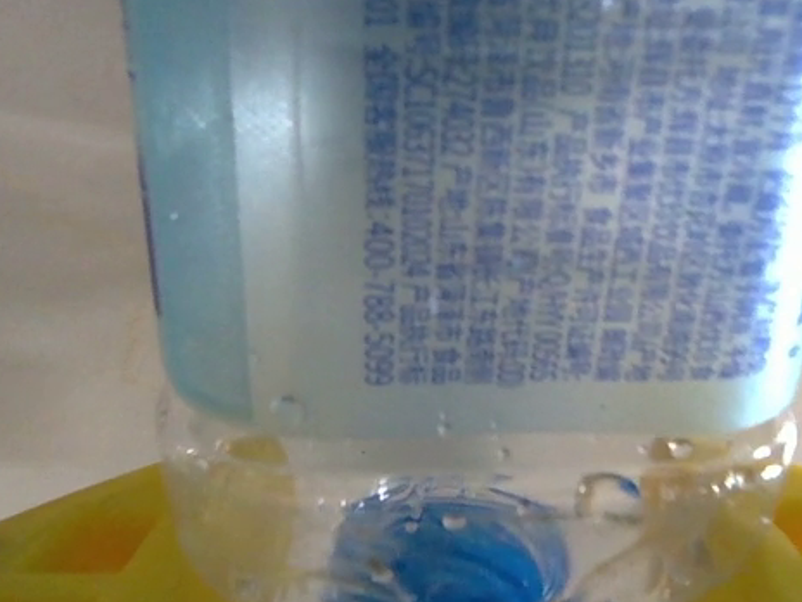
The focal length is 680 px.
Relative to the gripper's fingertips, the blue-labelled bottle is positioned 2 millimeters to the right, 57 millimeters up and 13 millimeters back.
